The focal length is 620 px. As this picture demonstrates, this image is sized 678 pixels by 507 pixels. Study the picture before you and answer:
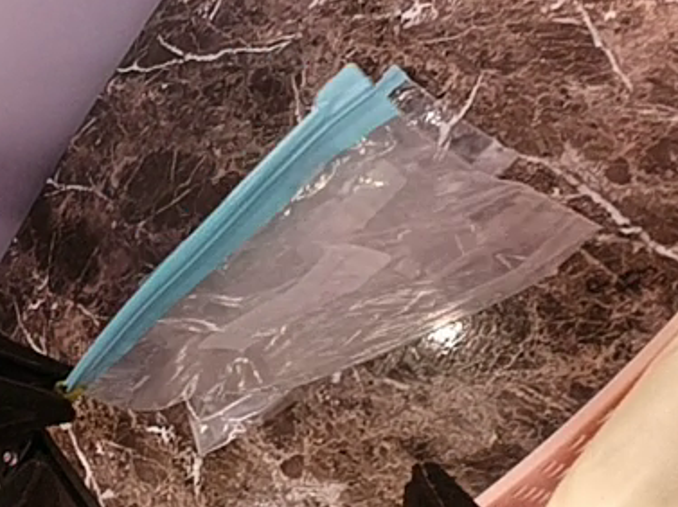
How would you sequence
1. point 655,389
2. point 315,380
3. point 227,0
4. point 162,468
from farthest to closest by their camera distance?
point 227,0 > point 162,468 > point 315,380 > point 655,389

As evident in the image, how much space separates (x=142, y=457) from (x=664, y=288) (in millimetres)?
365

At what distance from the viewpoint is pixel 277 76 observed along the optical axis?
51.9 cm

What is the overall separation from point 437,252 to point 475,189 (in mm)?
46

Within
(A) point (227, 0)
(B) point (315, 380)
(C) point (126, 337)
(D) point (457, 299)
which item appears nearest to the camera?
(C) point (126, 337)

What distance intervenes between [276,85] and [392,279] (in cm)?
22.9

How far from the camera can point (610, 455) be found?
7.68 inches

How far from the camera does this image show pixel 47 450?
0.486 metres

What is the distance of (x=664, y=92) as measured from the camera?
32.8 cm

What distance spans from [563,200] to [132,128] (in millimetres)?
454

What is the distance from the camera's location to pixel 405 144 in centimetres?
41.7

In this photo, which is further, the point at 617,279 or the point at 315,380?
the point at 315,380

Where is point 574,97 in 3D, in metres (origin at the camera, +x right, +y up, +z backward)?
(0.150, 0.092, -0.361)

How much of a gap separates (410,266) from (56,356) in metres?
0.355

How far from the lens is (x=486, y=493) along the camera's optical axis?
0.223 meters

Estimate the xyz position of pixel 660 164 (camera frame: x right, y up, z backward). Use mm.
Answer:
(184, 45, -317)

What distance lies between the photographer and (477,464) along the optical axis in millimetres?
312

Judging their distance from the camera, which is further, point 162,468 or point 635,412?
point 162,468

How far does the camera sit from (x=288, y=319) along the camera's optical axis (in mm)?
406

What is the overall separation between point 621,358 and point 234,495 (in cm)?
24.6

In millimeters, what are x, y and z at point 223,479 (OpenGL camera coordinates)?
(-71, -151, -386)

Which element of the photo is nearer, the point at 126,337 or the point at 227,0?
the point at 126,337

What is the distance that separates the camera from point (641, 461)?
18.5 centimetres
